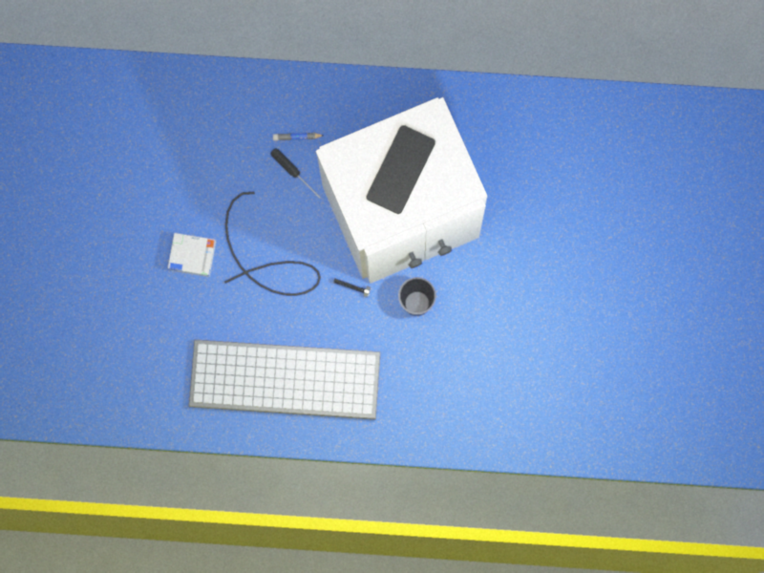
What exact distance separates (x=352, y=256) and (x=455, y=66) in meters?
0.879

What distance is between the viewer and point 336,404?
3986mm

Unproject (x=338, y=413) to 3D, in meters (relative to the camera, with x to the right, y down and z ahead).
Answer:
(-0.083, 0.242, 3.986)

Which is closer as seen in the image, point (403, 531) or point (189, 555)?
point (403, 531)

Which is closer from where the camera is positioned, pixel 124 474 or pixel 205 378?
pixel 205 378

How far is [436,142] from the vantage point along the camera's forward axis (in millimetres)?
3769

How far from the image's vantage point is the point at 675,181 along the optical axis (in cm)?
406.9

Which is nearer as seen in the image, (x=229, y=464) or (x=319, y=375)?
(x=319, y=375)

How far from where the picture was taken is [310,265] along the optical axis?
4043 mm

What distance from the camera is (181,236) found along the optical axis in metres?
4.035

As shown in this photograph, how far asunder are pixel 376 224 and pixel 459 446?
1.646 feet

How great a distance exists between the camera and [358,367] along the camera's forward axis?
13.115 feet

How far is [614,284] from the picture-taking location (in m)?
4.037

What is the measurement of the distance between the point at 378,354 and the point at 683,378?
1.915 feet

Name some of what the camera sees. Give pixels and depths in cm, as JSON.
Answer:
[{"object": "phone", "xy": [400, 170], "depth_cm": 376.0}, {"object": "screwdriver", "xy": [288, 166], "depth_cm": 406.3}]

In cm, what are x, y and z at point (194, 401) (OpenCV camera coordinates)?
(-35.7, 21.9, 398.9)

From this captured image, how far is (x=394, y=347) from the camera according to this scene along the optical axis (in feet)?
13.190

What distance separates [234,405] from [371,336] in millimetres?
294
